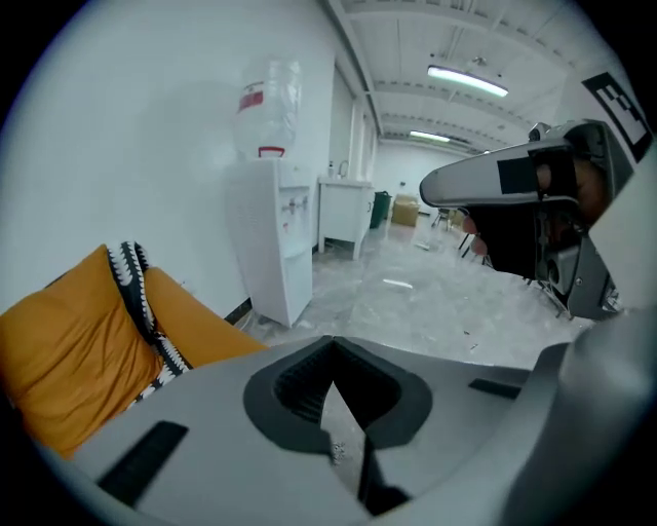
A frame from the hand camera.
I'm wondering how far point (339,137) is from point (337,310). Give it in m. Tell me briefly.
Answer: roughly 2.42 meters
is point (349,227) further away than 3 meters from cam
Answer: No
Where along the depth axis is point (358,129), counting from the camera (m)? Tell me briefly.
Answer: Roughly 2.63 meters from the viewpoint.
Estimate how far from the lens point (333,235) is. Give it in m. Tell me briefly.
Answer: Approximately 1.65 meters.
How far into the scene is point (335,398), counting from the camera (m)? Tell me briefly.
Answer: Approximately 0.53 meters.
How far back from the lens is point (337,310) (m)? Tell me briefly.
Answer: About 1.00 meters.
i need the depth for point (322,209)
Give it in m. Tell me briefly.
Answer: 1.55 meters from the camera.
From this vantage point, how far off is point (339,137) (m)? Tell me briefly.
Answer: Maybe 1.98 meters.
